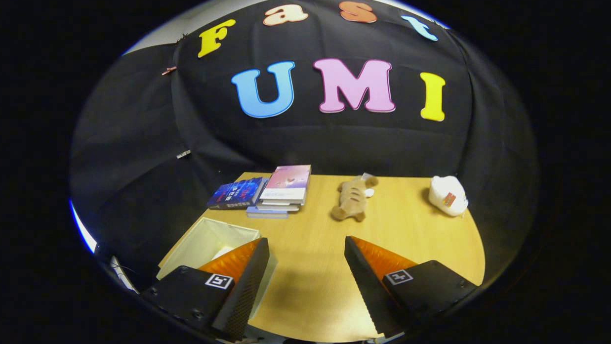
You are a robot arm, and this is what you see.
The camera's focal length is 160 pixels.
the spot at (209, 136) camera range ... 88 cm.
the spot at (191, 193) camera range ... 88 cm.
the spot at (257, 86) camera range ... 66 cm.
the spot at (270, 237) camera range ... 49 cm.
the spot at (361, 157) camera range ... 76 cm.
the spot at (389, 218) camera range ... 49 cm.
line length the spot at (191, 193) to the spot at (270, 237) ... 75 cm.
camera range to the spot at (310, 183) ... 76 cm.
